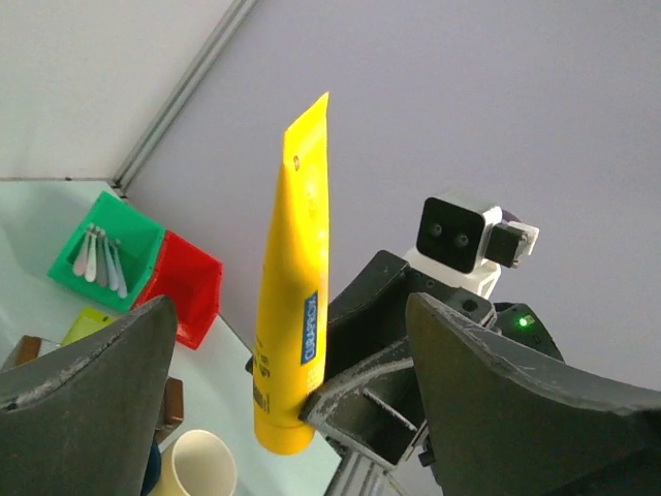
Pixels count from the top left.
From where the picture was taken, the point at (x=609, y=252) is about 690 mm away.
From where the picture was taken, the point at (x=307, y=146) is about 130 mm away.
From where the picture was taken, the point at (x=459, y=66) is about 726 mm away.
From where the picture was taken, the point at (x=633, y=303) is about 688 mm away.
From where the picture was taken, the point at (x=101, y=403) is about 88 mm away.
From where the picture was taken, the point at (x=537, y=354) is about 95 mm away.
